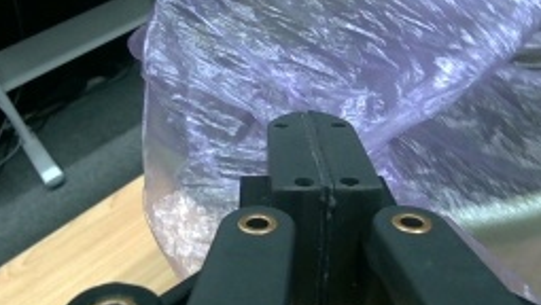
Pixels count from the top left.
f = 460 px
Any idea how far the point at 270,236 is from the point at 43,30? Measure in inches. Leave out the unit.
82.4

Going by depth from the camera, is the point at 43,30 the nearer one relative to the point at 270,236?
No.

Find the distance between the point at 71,261 and the camera. Measure in inches. Leave out the unit.
16.3

In the actual world, the point at 71,261 is how far from the point at 259,259? Measure in inches. Leave out the unit.
15.6

need distance the point at 62,1 to the point at 130,301
Measure in inches. Leave out the unit.
83.6

Estimate depth: the point at 259,259. Measure in inches. Leave out the unit.
2.7

Find the depth of the point at 124,168. Measure in inches. Leave out the unit.
64.3

